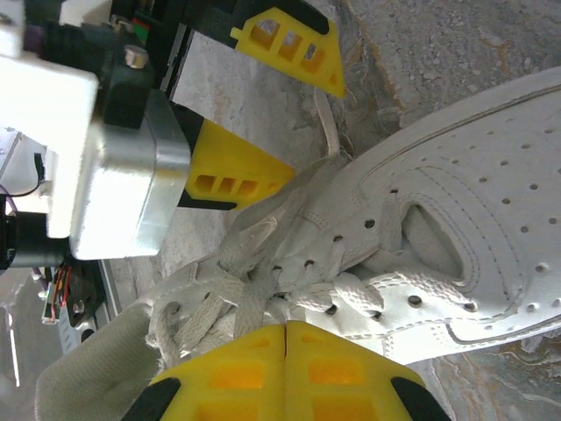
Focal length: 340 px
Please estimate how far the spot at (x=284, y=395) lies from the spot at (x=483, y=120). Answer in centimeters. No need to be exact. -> about 12 centimeters
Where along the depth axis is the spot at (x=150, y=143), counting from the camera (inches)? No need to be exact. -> about 3 inches
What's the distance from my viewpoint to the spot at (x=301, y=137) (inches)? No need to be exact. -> about 9 inches
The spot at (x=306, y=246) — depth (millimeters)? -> about 124 millimeters
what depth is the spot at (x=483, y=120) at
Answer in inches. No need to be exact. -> about 5 inches
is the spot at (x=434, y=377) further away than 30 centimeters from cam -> no
